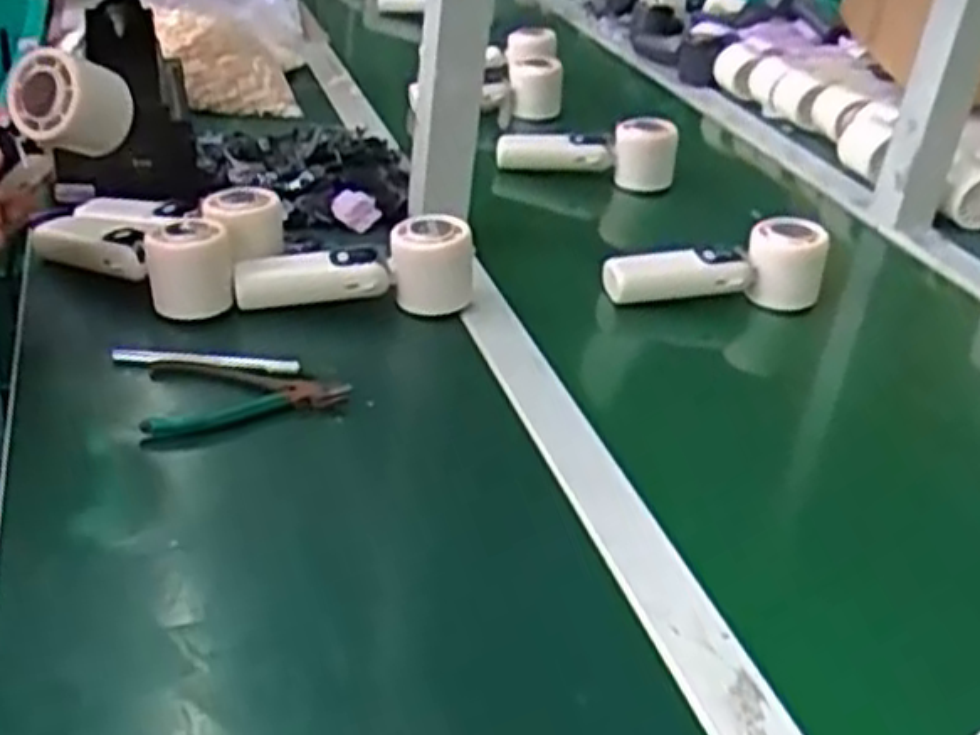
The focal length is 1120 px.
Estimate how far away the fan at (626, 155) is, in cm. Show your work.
Opposite edges: (495, 155), (676, 155)
Real span ≈ 17.2 cm
Span in pixels = 676 - 495 = 181 px
Distance from the camera = focal length × real span / span in pixels = 1120 × 17.2 / 181 = 106.4 cm
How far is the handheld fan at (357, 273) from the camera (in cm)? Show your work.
Opposite edges: (236, 266), (473, 264)
Real span ≈ 17.0 cm
Span in pixels = √((473 - 236)² + (266 - 264)²) = 237 px
Distance from the camera = focal length × real span / span in pixels = 1120 × 17.0 / 237 = 80.3 cm
